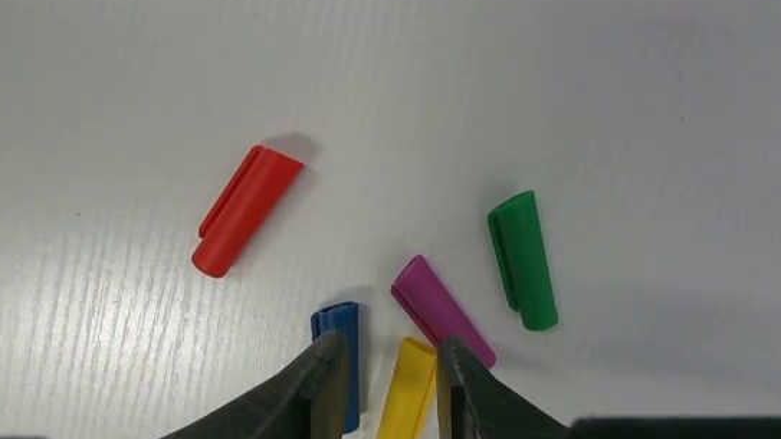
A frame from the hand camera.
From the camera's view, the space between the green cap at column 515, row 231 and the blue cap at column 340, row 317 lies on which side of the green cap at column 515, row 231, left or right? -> Left
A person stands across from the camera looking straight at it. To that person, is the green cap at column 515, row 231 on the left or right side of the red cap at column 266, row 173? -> Left
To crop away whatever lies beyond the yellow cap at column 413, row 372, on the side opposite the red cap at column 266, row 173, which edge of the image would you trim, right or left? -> Right
